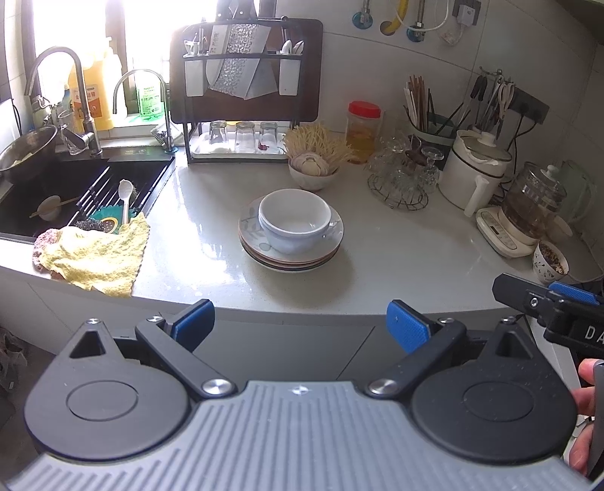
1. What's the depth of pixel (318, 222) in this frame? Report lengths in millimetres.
~500 millimetres.
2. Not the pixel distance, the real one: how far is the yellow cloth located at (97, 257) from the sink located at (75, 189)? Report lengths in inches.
~22.1 inches.
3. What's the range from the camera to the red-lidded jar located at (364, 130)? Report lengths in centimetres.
~73.3 centimetres.
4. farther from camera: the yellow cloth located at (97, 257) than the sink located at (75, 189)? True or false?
False.
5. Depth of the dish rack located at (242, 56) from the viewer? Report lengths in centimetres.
~52.4 centimetres.
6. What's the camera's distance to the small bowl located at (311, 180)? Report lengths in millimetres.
~601 millimetres.
